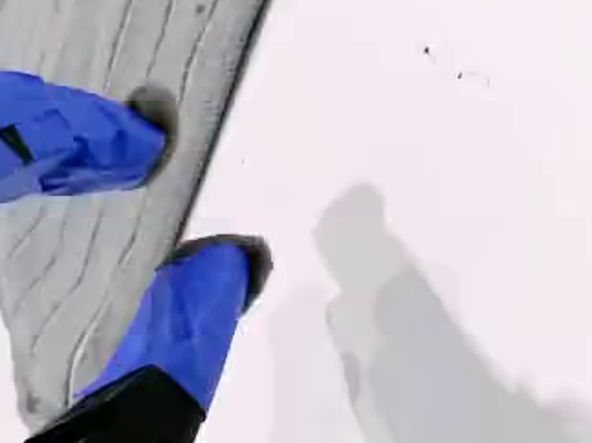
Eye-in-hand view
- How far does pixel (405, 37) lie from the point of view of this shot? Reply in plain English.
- Measured from the camera, pixel (405, 37) is 14.1 centimetres away.
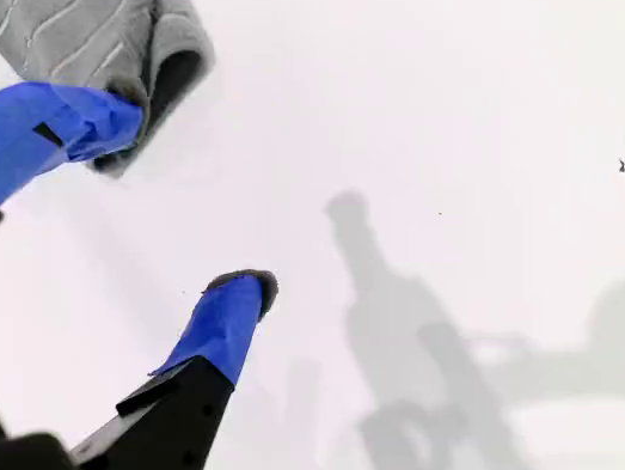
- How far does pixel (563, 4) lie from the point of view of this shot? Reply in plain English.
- Measured from the camera, pixel (563, 4) is 18.0 centimetres away.
